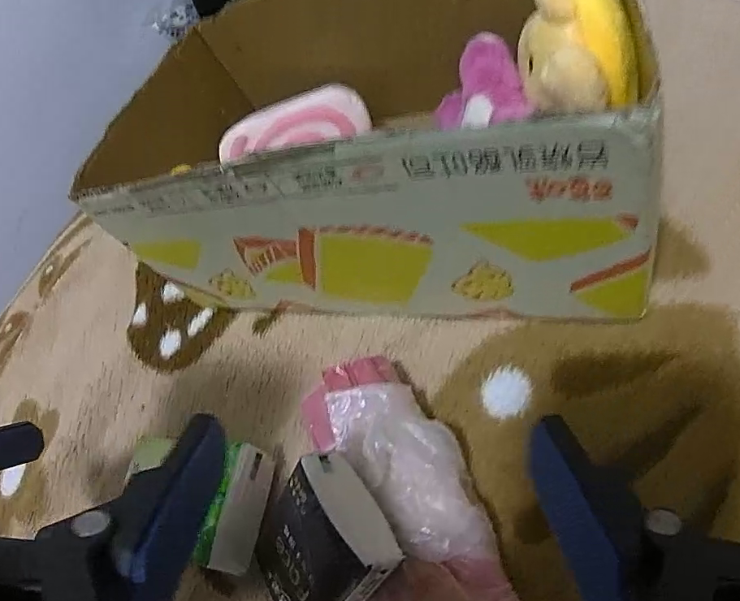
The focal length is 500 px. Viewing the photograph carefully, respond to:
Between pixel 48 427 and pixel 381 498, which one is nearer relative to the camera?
pixel 381 498

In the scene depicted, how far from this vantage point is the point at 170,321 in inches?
11.69

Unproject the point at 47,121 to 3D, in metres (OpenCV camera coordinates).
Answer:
(-0.785, -0.429, 0.977)

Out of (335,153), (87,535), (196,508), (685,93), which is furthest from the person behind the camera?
(685,93)

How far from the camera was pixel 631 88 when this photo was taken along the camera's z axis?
137 millimetres

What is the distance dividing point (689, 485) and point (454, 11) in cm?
23.8

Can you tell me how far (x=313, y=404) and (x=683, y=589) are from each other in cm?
16.3

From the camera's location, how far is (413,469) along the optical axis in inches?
6.49

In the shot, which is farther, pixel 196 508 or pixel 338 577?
pixel 338 577

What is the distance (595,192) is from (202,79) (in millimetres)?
248

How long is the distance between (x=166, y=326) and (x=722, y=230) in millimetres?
310

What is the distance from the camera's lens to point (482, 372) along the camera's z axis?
0.201 meters

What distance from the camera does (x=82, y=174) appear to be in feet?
0.692

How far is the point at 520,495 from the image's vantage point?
169 millimetres

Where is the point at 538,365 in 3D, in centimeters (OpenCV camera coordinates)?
(6.7, 2.6, 19.3)

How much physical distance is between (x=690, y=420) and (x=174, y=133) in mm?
292

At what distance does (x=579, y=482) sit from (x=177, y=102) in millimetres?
279

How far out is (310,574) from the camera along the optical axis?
14.6 cm

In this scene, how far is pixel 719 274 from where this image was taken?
0.573 feet

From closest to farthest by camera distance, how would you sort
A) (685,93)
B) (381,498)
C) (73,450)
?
(381,498) < (685,93) < (73,450)

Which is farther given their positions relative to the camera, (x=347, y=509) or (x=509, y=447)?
(x=509, y=447)

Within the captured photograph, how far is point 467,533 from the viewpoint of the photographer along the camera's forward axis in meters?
0.151

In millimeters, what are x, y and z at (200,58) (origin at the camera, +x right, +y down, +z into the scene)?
(-105, -149, 272)
